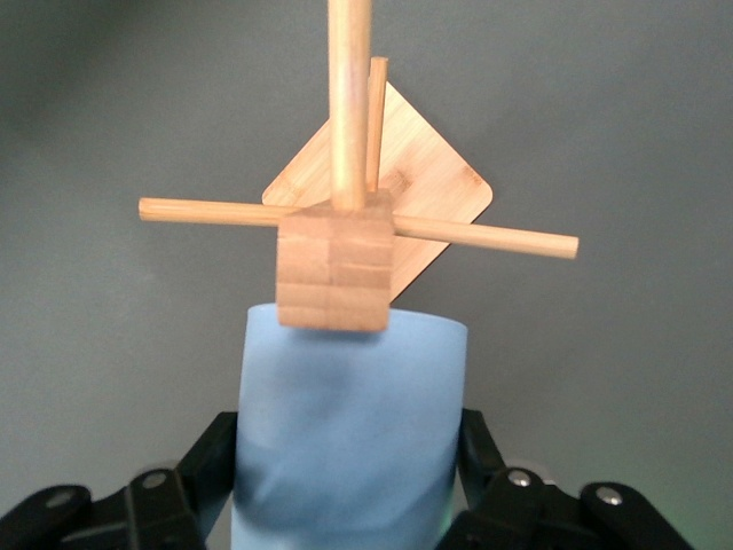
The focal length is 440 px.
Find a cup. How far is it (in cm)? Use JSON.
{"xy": [349, 415], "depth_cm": 11.8}
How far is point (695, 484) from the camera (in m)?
0.48
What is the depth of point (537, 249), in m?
0.19
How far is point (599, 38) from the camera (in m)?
0.39
